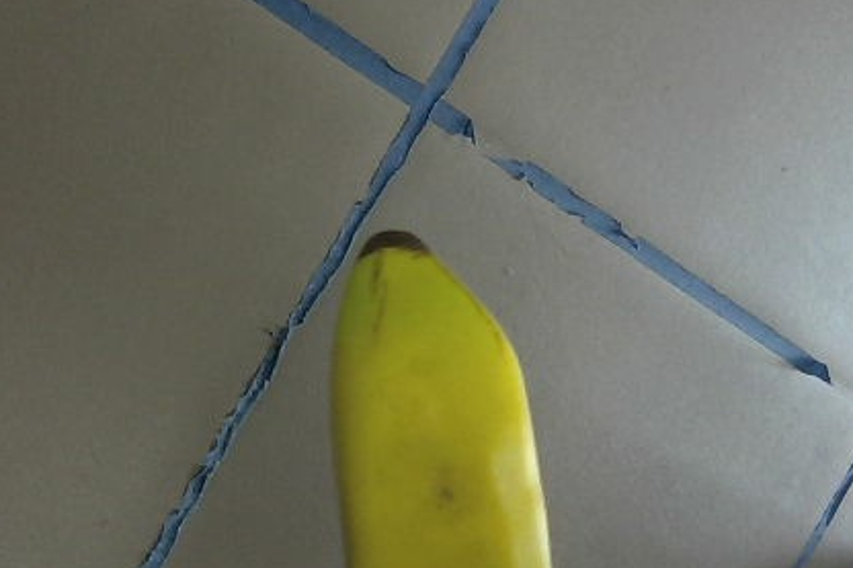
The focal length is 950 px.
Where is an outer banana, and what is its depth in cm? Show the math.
Pixel: (443, 517)
Edge pixels: (336, 468), (534, 447)
Size in pixels = √((534 − 336)² + (468 − 447)²) = 199 px
Real size ≈ 3.2 cm
Depth = focal length × real size / size in pixels = 950 × 3.2 / 199 = 15.3 cm
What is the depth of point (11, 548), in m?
0.353
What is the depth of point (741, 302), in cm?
49.9
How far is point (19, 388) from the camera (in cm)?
33.9
